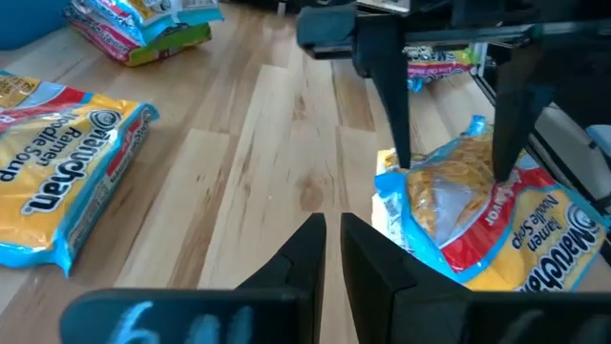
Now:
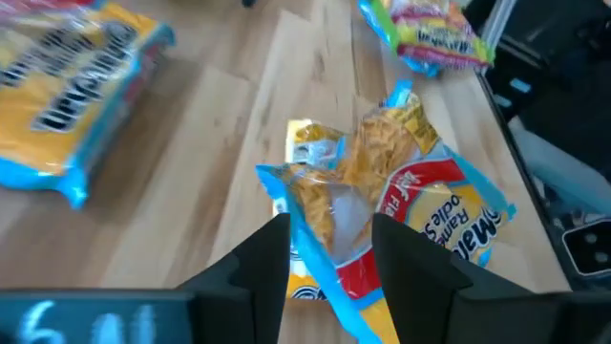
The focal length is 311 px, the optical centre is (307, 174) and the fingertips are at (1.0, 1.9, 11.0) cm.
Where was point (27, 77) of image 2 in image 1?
[20, 171]
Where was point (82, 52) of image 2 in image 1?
[71, 140]
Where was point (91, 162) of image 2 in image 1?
[77, 233]
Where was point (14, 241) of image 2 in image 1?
[12, 315]
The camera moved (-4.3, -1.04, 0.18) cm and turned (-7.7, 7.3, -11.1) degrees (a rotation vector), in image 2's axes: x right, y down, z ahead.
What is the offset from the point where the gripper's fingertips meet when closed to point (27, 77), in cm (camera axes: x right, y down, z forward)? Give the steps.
Same point in image 1: (20, 171)
Lens distortion: small
With the camera's turn undone = (20, 171) rotated by (7.7, -7.3, 11.1) degrees = (-61, 56)
Parallax in x = -61 - 27 = -88 px
Pixels from centre = -61 - 307 = -368 px
Depth = (focal length * move right - pixels from centre * move ahead) / parallax = (311 * (-4.3) - (-368) * 0.18) / (-88) = (-1337.3 - (-66.24)) / (-88) = -1271.06 / (-88) = 14.4 cm
Right of the camera ≈ -13.2 cm
Down from the camera ≈ -4.6 cm
Offset = (right, down, depth) - fingertips = (-13.2, -4.6, 14.4) - (1.0, 1.9, 11.0) = (-14.2, -6.5, 3.4) cm
If I closed now, would that point be between the fingertips? no
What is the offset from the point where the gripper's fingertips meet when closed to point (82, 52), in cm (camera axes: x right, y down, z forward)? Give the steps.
Same point in image 1: (71, 140)
Lens distortion: small
With the camera's turn undone = (71, 140) rotated by (7.7, -7.3, 11.1) degrees = (9, 34)
Parallax in x = 9 - 82 = -73 px
Pixels from centre = 9 - 307 = -298 px
Depth = (focal length * move right - pixels from centre * move ahead) / parallax = (311 * (-4.3) - (-298) * 0.18) / (-73) = (-1337.3 - (-53.64)) / (-73) = -1283.66 / (-73) = 17.6 cm
Right of the camera ≈ -12.9 cm
Down from the camera ≈ -7.1 cm
Offset = (right, down, depth) - fingertips = (-12.9, -7.1, 17.6) - (1.0, 1.9, 11.0) = (-13.9, -9.0, 6.6) cm
If I closed now, would that point be between the fingertips? no
